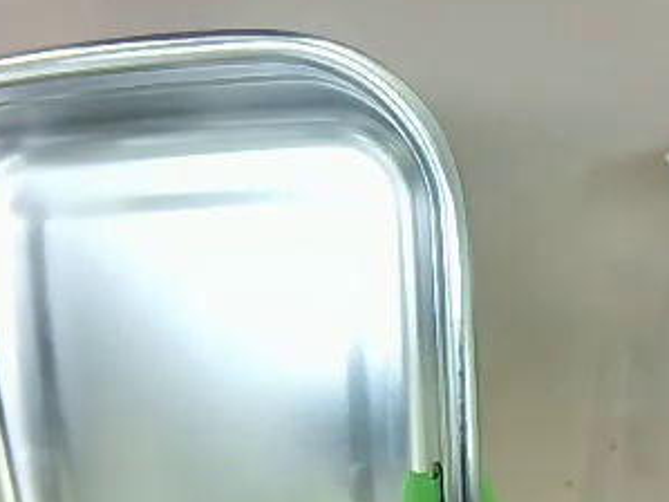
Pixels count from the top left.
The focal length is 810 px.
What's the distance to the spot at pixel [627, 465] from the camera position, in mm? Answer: About 339 millimetres from the camera.
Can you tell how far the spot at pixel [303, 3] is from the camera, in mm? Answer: The camera is 350 millimetres from the spot at pixel [303, 3].
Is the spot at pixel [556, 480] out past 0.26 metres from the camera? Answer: yes
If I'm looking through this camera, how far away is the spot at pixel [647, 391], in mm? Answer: Its depth is about 337 millimetres.
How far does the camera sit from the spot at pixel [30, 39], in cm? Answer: Maybe 36.6 centimetres.
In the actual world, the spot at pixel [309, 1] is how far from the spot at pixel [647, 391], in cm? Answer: Close to 23.0 centimetres.
